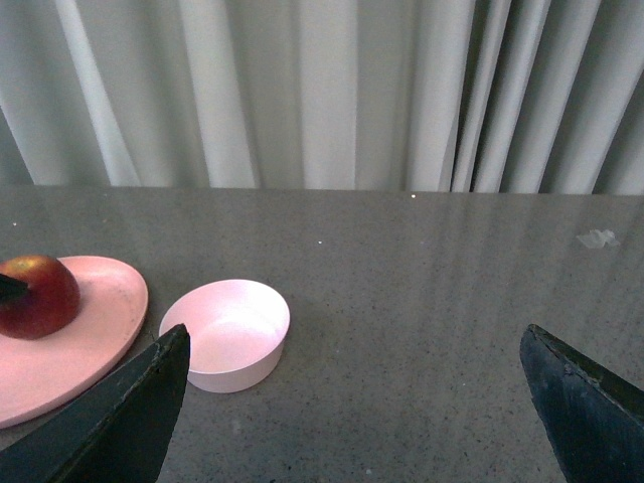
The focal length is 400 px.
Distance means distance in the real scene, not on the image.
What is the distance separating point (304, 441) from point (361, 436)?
4.7 cm

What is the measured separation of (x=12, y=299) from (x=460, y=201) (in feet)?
2.09

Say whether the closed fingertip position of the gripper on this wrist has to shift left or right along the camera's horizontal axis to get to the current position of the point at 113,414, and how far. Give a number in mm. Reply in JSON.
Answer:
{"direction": "left", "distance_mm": 44}

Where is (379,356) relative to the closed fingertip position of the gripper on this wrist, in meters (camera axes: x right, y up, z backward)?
(0.049, -0.088, -0.299)

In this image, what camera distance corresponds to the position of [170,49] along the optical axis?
64.3 cm

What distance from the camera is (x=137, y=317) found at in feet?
1.42

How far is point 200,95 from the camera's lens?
25.70 inches

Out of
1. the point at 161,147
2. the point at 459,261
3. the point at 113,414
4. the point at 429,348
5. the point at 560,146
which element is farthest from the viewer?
the point at 161,147

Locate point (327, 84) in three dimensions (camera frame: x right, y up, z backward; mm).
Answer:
(8, 253, -623)

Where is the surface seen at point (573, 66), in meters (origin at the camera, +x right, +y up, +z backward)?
(0.355, 0.254, -0.562)

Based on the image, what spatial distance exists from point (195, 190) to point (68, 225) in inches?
8.39

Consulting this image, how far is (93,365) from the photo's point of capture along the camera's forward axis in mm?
387

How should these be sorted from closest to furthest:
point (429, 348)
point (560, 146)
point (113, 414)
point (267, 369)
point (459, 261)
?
point (113, 414), point (267, 369), point (429, 348), point (459, 261), point (560, 146)

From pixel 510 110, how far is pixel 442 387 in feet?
1.46

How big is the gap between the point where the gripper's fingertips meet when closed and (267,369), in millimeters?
291

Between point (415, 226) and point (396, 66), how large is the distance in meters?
0.25

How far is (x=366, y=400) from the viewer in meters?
0.36

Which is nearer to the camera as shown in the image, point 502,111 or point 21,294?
point 21,294

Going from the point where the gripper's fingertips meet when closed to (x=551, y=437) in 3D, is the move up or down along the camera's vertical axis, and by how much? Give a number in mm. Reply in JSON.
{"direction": "down", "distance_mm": 21}

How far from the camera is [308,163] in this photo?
2.348 feet

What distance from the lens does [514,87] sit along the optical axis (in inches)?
22.86

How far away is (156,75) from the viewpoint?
0.66m

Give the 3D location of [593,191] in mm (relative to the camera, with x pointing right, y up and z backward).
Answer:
(485, 98, -711)

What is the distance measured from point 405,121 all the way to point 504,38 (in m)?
0.18

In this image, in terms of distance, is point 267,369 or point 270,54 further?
point 270,54

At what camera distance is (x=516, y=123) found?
25.03 inches

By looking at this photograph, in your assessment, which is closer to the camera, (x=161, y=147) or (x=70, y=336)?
(x=70, y=336)
